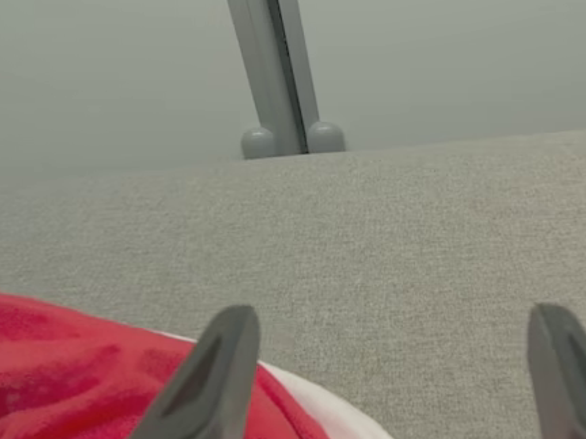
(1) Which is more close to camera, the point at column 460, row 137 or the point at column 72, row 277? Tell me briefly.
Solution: Looks like the point at column 72, row 277.
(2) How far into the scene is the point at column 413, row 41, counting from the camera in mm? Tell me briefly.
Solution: About 664 mm from the camera.
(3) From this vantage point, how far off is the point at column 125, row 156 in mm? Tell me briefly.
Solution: Maybe 783 mm.
